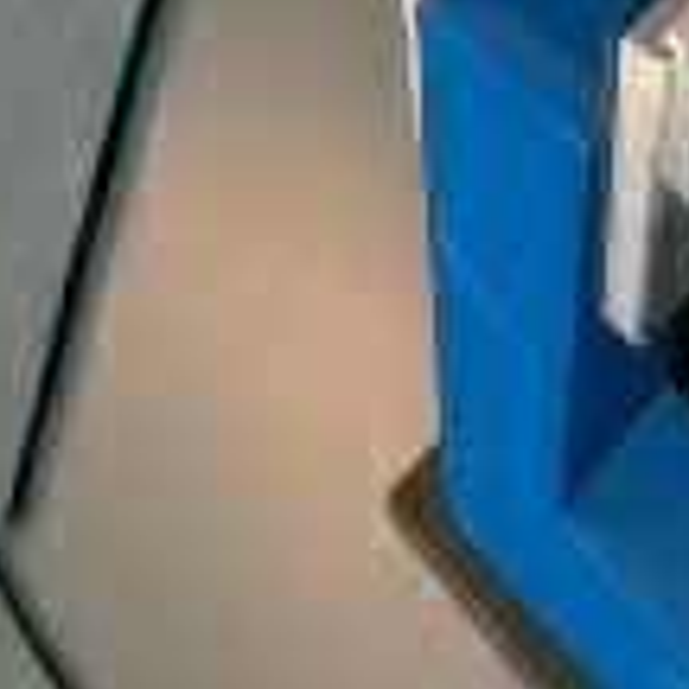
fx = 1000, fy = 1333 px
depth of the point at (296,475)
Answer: Approximately 11.1 inches.
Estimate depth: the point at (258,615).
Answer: Estimated at 11.6 inches.
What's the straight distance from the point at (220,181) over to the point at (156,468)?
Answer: The distance is about 2.8 inches.
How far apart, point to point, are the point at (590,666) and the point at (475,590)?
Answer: My estimate is 1.1 inches.
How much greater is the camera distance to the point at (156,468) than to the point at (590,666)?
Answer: Estimated 5.5 inches.
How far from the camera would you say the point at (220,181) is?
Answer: It's 11.7 inches away.
